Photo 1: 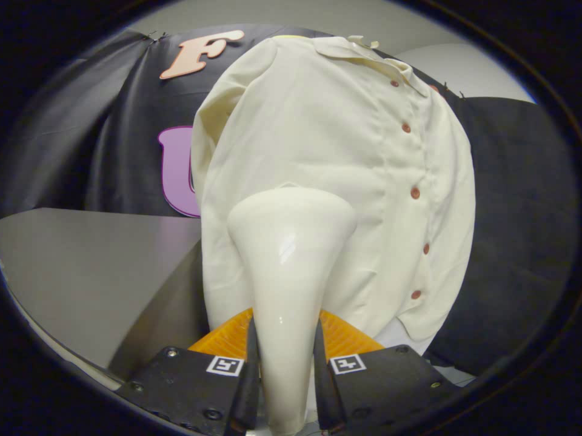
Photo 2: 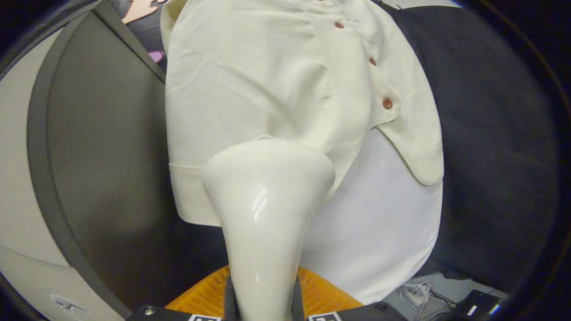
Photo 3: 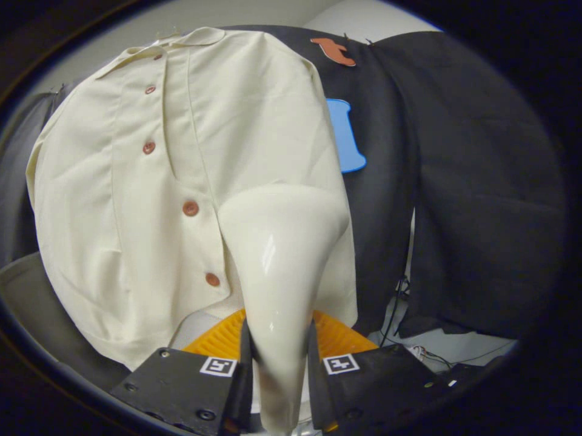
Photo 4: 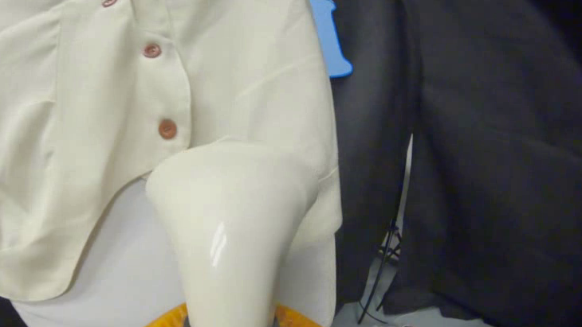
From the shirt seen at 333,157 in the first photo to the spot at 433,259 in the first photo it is 21.6 centimeters.
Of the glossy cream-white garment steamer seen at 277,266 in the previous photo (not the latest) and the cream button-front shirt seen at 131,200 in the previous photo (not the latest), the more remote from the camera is the cream button-front shirt.
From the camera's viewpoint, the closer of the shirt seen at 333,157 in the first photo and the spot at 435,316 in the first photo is the shirt seen at 333,157 in the first photo.
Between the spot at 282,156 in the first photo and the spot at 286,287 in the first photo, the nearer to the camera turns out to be the spot at 286,287 in the first photo.
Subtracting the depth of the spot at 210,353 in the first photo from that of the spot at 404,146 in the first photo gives 12.7 centimeters.
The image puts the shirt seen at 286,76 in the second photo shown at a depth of 20.1 centimeters.
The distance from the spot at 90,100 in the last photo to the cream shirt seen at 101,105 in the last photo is 1.2 centimeters.
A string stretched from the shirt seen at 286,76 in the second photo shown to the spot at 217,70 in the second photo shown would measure 7.2 centimeters.
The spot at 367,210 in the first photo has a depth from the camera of 18.8 centimeters.
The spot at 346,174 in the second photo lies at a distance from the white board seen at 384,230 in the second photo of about 10.5 centimeters.
